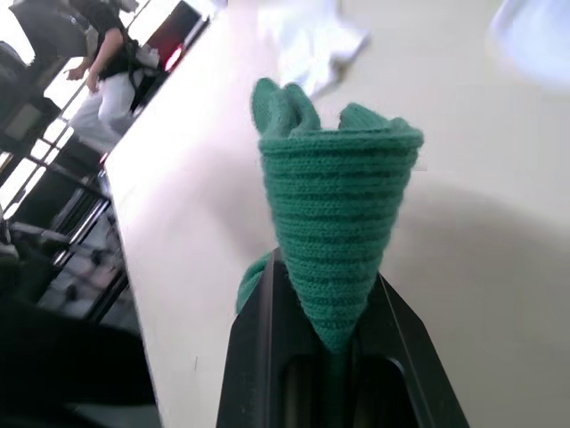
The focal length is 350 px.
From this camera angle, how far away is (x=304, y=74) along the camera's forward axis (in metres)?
0.337

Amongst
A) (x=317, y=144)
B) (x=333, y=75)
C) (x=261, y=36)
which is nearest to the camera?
(x=317, y=144)

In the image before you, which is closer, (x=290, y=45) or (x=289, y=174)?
(x=289, y=174)

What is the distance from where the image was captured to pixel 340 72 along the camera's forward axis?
30.1 cm

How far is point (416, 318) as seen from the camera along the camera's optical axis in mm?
65

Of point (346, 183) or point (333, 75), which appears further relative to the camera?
point (333, 75)

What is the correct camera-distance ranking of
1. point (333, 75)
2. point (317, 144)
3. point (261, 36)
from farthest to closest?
point (261, 36) → point (333, 75) → point (317, 144)

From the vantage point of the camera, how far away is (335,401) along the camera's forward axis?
0.062 meters

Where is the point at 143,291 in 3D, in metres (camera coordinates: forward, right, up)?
(0.347, -0.142, -0.079)

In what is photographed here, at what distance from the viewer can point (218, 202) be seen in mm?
333

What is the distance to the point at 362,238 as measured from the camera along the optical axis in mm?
58

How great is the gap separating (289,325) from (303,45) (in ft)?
1.190

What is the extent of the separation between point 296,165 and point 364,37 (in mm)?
295

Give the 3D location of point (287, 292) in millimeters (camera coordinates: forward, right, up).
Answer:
(67, 0, -16)

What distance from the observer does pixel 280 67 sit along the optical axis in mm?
376

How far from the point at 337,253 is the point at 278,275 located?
1.7 cm

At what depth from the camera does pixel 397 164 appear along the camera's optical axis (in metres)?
0.056

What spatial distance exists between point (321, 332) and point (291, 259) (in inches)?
0.54

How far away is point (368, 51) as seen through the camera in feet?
0.958

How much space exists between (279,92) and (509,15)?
0.688ft

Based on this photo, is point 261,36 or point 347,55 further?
point 261,36

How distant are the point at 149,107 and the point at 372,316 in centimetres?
71.5

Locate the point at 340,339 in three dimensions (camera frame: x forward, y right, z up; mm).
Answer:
(60, 10, -22)
